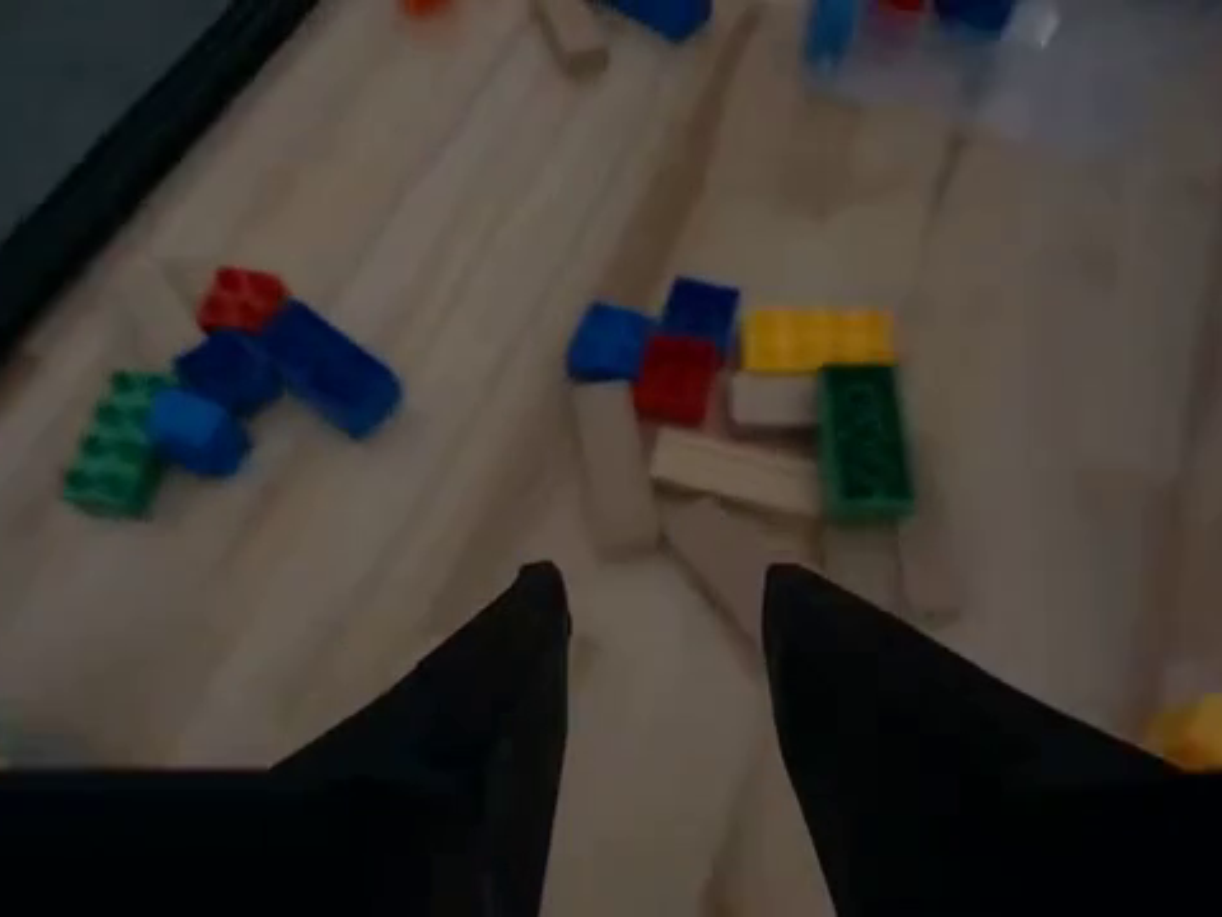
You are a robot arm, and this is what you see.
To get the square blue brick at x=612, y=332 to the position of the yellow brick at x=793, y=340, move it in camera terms 8.0 centimetres to the right, 0.4 centimetres down and 0.4 centimetres back.
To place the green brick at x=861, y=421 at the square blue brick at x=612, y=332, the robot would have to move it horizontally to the left in the image.
